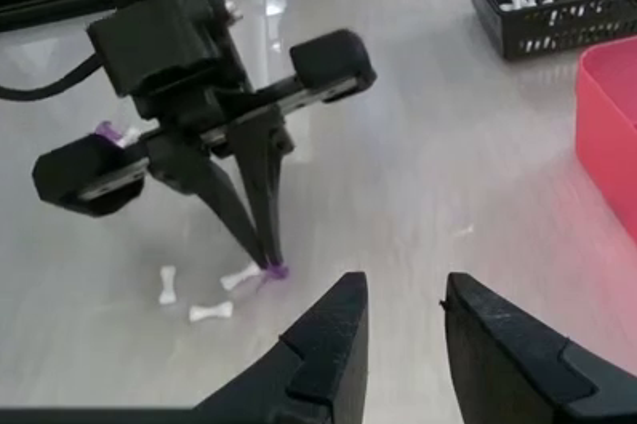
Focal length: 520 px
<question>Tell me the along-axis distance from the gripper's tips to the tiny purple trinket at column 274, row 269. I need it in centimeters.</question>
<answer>approximately 18.4cm</answer>
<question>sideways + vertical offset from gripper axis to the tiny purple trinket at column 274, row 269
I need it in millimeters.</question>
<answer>left 67mm, then down 83mm</answer>
